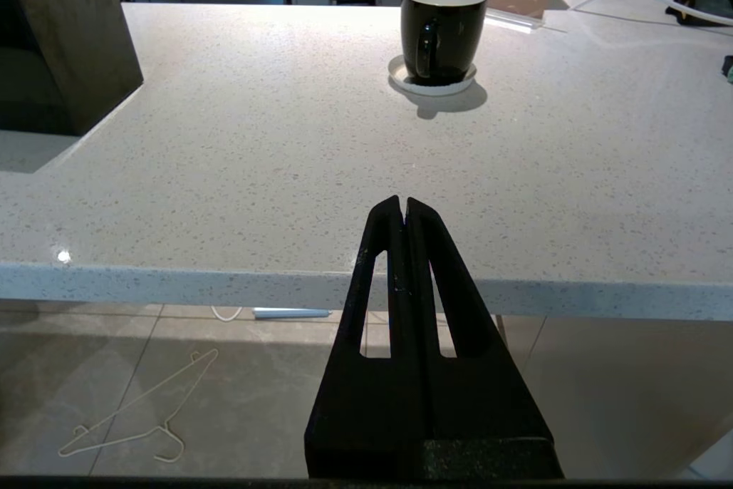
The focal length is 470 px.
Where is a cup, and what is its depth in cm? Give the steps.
Position in the image: (443, 5)
Edge pixels: (402, 33), (481, 33)
Size in the image = 481 − 402 = 79 px
Actual size ≈ 8.3 cm
Distance = focal length × actual size ÷ size in the image = 470 × 8.3 ÷ 79 = 49.4 cm
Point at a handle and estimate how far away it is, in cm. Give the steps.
Position in the image: (427, 40)
Edge pixels: (420, 77), (431, 21)
Size in the image = √((431 − 420)² + (77 − 21)²) = 57 px
Actual size ≈ 5.7 cm
Distance = focal length × actual size ÷ size in the image = 470 × 5.7 ÷ 57 = 47.0 cm
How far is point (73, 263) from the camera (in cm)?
32.7
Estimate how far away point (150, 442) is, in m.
1.081
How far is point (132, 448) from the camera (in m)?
1.073
